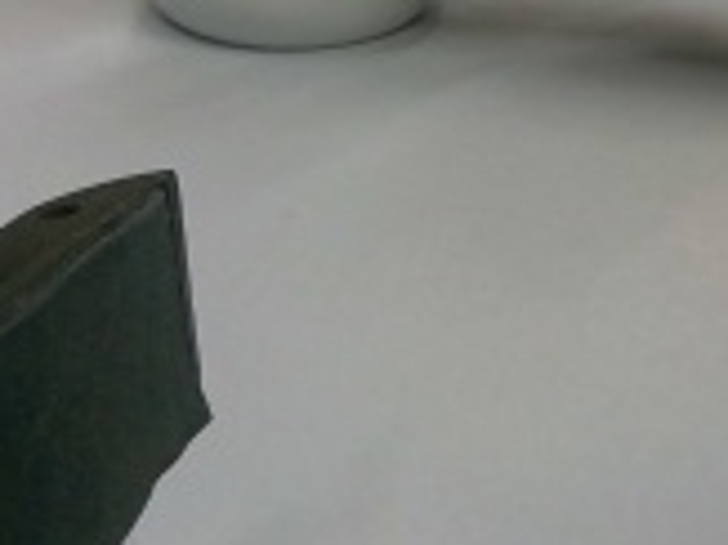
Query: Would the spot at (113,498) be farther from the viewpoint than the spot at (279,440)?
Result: no
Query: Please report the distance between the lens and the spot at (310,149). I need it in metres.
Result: 0.314 m
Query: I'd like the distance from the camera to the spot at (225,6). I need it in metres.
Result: 0.364 m
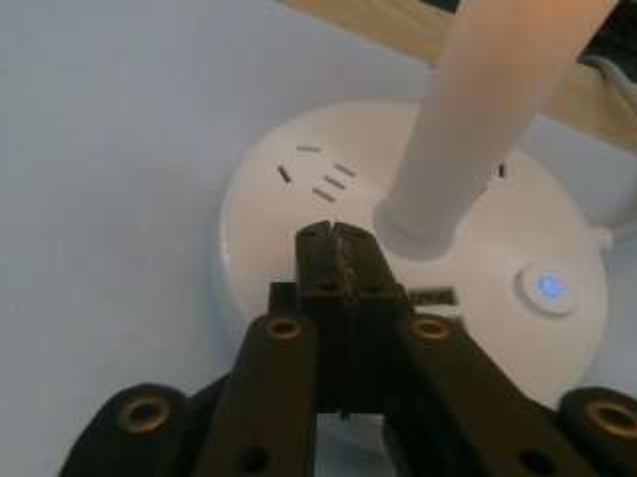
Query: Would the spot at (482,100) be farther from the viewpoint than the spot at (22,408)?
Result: no
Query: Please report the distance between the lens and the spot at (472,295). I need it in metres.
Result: 0.121 m
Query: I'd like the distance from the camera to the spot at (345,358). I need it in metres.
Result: 0.075 m
